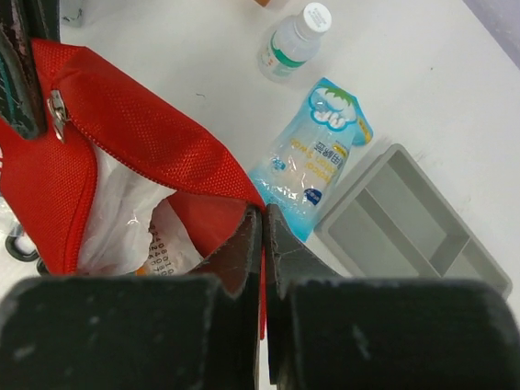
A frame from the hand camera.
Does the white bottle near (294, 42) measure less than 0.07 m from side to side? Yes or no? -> Yes
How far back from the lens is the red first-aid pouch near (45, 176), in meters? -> I'd estimate 0.147 m.
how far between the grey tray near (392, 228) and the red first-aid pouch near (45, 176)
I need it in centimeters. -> Approximately 35.0 cm.
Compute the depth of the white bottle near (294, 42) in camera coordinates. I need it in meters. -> Somewhere near 0.335 m.
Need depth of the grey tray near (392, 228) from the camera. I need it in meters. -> 0.402 m or so.
